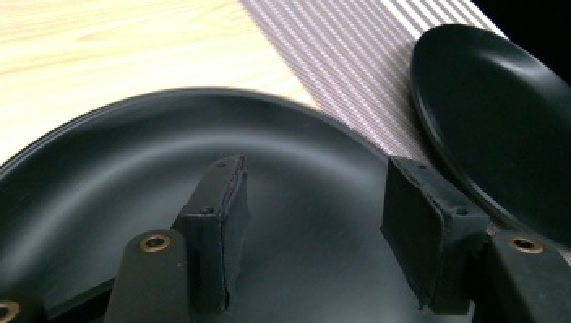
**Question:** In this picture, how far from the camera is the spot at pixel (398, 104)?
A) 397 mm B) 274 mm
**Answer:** B

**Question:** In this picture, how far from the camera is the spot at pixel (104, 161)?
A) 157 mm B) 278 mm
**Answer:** A

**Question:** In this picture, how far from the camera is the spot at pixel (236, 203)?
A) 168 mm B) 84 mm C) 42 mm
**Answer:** B

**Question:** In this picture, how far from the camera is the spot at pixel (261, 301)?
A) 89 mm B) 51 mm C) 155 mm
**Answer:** C

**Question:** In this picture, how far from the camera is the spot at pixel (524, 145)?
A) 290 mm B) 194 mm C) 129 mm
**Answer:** A

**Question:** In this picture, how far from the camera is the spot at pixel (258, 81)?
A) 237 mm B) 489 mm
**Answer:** A

